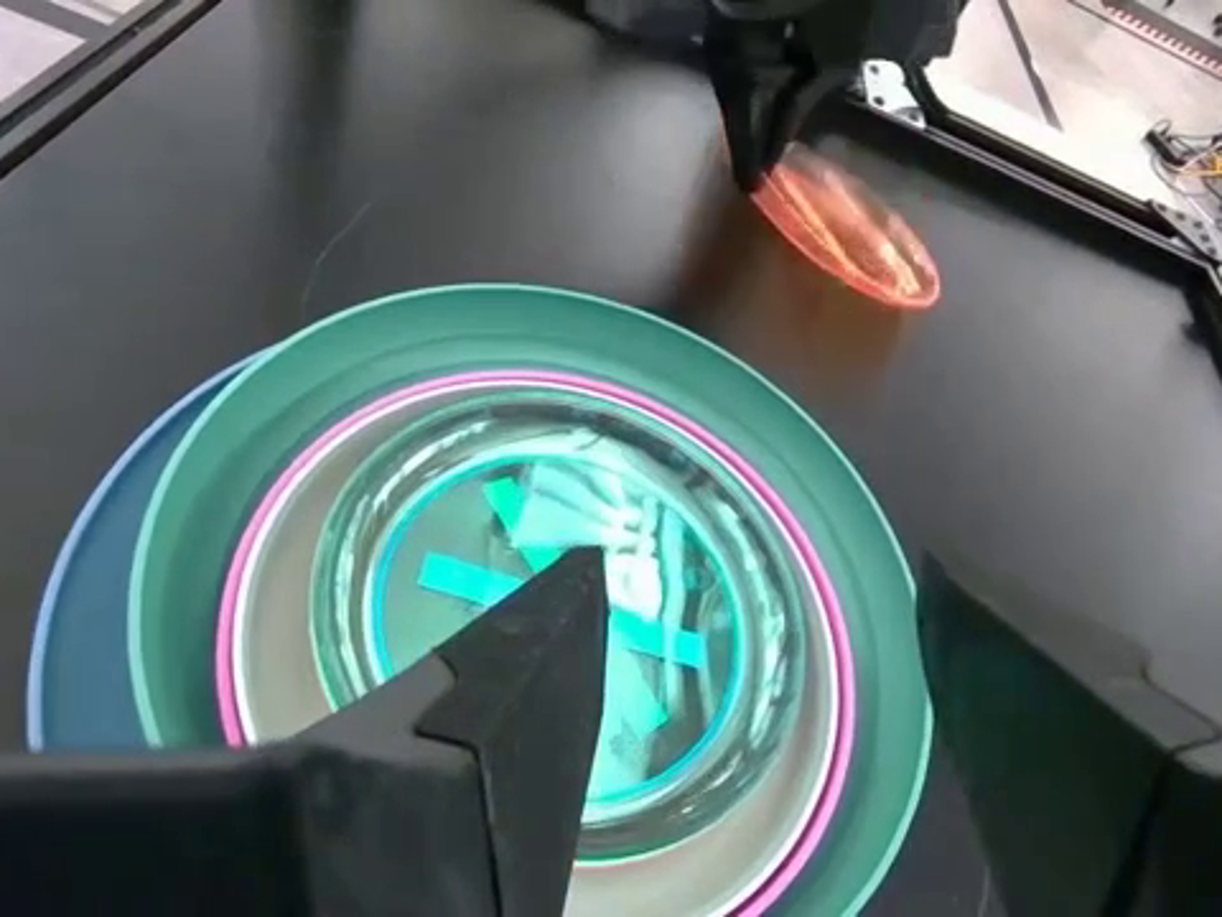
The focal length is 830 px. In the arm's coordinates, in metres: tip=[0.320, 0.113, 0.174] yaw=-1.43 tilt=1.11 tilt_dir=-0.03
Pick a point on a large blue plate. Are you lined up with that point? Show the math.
Large blue plate: pixel (87, 635)
Where the gripper would land if lowered straight down: below the picture
Error right in the picture ≈ -0.130 m
Error up in the picture ≈ 0.055 m
Picture right, in the arm's axes = (cos(yaw), sin(yaw)) = (cos(-1.43), sin(-1.43)) = (0.140, -0.990)
Picture up, in the arm's axes = (-sin(yaw), cos(yaw)) = (0.990, 0.140)
Move = error right · picture right + error up · picture up = -0.130 · (0.140, -0.990) + 0.055 · (0.990, 0.140) = (0.036, 0.136) m
Goal = tip + move = (0.320, 0.113) + (0.036, 0.136) = (0.356, 0.249) m
Distance to move = √(0.036² + 0.136²) = 0.141 m
Lined up (within 0.02 m)? 0.141 ≥ 0.02, so no
